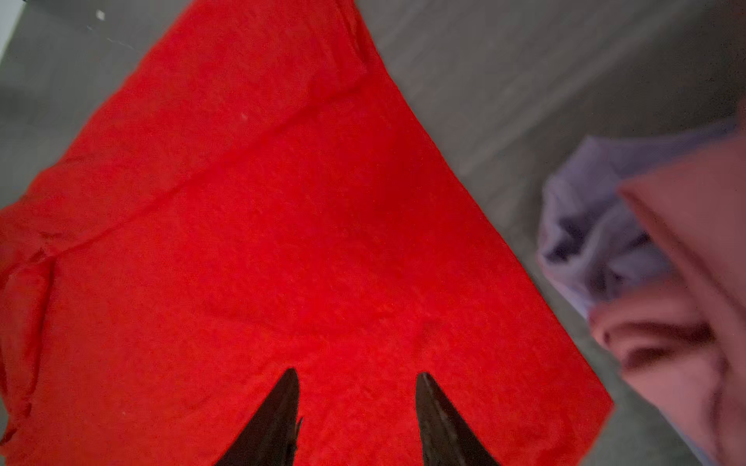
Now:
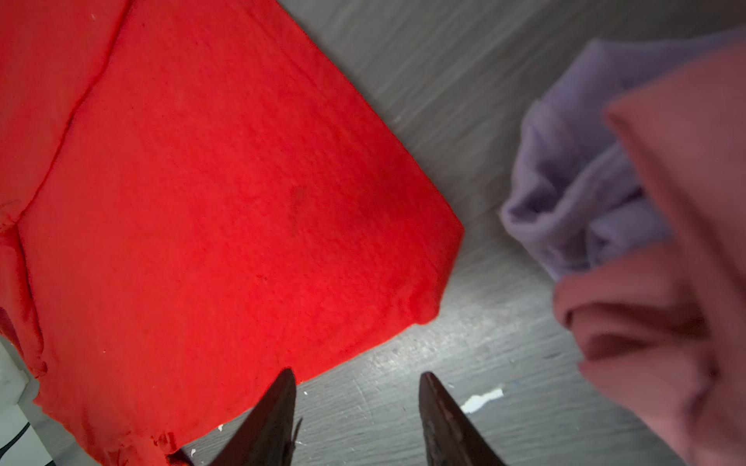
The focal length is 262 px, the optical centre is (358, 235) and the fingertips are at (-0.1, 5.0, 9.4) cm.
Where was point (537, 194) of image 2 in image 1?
[562, 242]
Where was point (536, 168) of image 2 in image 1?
[558, 223]
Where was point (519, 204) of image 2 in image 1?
[550, 250]
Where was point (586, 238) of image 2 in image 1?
[605, 275]
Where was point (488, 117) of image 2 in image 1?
[513, 184]
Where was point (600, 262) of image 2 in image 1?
[617, 293]
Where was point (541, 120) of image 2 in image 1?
[560, 190]
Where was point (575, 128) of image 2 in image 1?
[582, 195]
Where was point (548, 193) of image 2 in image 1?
[569, 241]
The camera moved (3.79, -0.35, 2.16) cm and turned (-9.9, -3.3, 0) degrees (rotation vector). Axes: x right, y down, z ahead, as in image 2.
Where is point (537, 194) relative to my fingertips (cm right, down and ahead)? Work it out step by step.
In image 1: (562, 242)
Lens distortion: small
With the camera's turn undone = (562, 242) rotated by (9.9, 3.3, 0) degrees = (590, 196)
Shift in x = 590 − 537 = 53 px
Pixels from centre = 590 − 358 = 232 px
Depth = (focal length × move right − pixels from centre × move ahead) / shift = (262 × 3.79 − 232 × 2.16) / 53 = (992.98 − 501.12) / 53 = 491.86 / 53 = 9.3 cm
Right of the camera ≈ 6.4 cm
Down from the camera ≈ -1.3 cm
From the fingertips = (right, down, depth) − fingertips = (6.4, -1.3, 9.3) − (-0.1, 5.0, 9.4) = (6.5, -6.3, -0.1) cm
Between the fingers? no
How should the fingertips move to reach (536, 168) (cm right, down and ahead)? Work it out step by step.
In image 1: (558, 223)
Lens distortion: small
With the camera's turn undone = (558, 223) rotated by (9.9, 3.3, 0) degrees = (588, 175)
Shift in x = 588 − 536 = 52 px
Pixels from centre = 588 − 358 = 230 px
Depth = (focal length × move right − pixels from centre × move ahead) / shift = (262 × 3.79 − 230 × 2.16) / 52 = (992.98 − 496.8) / 52 = 496.18 / 52 = 9.5 cm
Right of the camera = (x − centre x) × depth / focal length = (536 − 358) × 9.5 / 262 = 6.5 cm
Down from the camera = (y − centre y) × depth / focal length = (168 − 235) × 9.5 / 262 = -2.4 cm
From the fingertips = (right, down, depth) − fingertips = (6.5, -2.4, 9.5) − (-0.1, 5.0, 9.4) = (6.6, -7.4, 0.1) cm
Between the fingers? no
